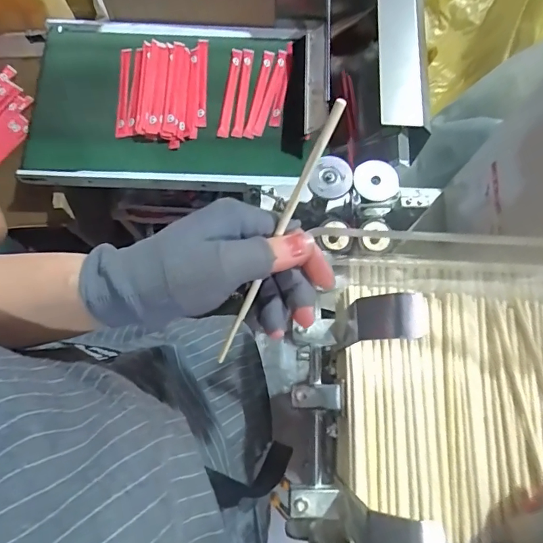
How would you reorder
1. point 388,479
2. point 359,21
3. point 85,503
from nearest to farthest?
point 85,503
point 388,479
point 359,21

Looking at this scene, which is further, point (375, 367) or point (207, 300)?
point (375, 367)

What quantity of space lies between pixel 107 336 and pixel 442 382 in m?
0.32

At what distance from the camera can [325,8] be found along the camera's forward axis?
1.02 metres

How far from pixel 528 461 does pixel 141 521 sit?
1.062 ft

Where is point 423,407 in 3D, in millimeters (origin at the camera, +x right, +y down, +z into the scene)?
(124, 111, 360)

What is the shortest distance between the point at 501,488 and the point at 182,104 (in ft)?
3.05

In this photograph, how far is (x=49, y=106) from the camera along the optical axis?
109.6 cm

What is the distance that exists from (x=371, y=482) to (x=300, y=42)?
3.257 ft

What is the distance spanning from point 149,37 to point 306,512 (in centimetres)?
107.5

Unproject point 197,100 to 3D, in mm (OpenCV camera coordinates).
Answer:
(-169, -391, 1007)

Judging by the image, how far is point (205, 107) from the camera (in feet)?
3.33

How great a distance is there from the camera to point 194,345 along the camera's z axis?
0.41 metres

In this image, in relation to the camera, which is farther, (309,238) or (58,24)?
(58,24)

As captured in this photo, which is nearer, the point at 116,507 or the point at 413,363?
the point at 116,507

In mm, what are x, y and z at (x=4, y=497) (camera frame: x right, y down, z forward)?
(-102, 86, 168)

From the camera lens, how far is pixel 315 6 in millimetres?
1012

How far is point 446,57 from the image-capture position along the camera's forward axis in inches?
70.07

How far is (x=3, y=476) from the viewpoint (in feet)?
0.57

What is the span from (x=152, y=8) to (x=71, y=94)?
0.939 feet

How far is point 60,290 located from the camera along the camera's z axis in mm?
248

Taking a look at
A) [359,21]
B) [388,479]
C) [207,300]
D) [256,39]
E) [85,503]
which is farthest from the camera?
[256,39]

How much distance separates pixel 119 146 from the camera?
1004 mm
